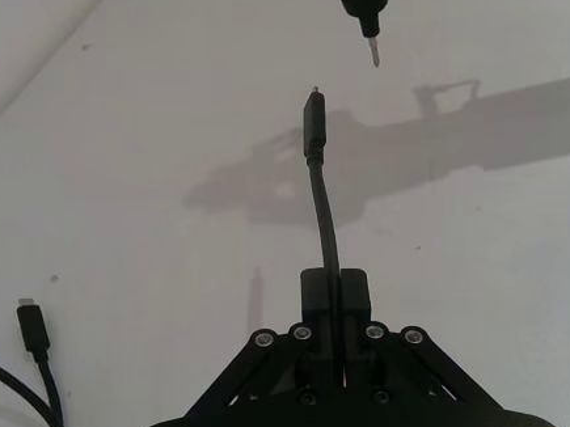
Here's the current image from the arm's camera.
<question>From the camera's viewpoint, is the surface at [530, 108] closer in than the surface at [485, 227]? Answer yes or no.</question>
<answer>No.</answer>
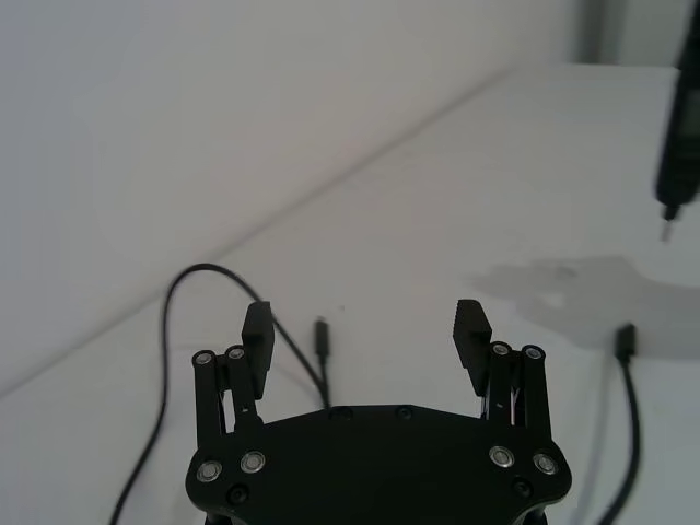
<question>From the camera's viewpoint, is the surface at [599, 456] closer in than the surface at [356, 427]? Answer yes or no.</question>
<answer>No.</answer>
